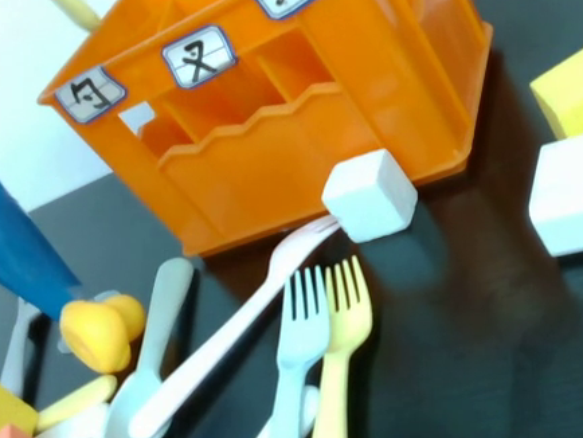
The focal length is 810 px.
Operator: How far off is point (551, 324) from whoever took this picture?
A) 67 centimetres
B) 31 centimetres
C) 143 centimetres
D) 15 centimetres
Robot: B
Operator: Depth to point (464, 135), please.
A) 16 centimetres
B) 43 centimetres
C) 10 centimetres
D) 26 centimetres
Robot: B
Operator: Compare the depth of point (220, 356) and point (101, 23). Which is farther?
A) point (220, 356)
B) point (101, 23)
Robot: B
